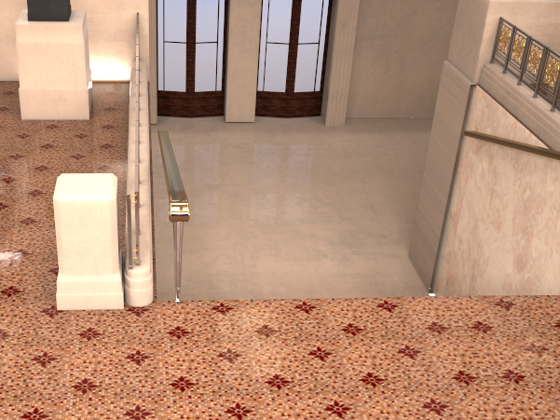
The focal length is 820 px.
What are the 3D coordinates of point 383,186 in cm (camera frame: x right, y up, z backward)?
(184, 40, -1507)

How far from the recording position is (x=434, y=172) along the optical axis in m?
11.6

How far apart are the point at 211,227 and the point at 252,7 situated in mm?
5454

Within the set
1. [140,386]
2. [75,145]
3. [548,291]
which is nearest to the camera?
[140,386]

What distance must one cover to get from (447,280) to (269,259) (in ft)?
8.69

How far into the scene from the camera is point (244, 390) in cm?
470

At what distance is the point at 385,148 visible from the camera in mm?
16785

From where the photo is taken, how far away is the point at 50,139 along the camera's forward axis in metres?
8.06

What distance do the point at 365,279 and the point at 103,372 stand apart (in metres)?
7.59

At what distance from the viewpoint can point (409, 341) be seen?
5.30 meters

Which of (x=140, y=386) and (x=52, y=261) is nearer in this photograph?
(x=140, y=386)

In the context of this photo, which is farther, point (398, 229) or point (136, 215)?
point (398, 229)

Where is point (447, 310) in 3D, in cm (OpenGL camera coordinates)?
(114, -69, -567)

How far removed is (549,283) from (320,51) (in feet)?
33.1

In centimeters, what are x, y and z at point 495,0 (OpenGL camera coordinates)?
(248, 240, -1017)

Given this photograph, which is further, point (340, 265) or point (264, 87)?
point (264, 87)

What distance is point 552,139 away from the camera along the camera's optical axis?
8652mm

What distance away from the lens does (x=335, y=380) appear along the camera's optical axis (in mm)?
4857

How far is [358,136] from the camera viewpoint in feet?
56.8

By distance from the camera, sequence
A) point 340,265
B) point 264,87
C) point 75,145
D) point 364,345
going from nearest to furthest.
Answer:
point 364,345, point 75,145, point 340,265, point 264,87

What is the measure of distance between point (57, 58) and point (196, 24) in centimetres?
883

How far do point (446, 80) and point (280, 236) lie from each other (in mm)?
3492

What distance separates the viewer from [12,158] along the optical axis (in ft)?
24.8
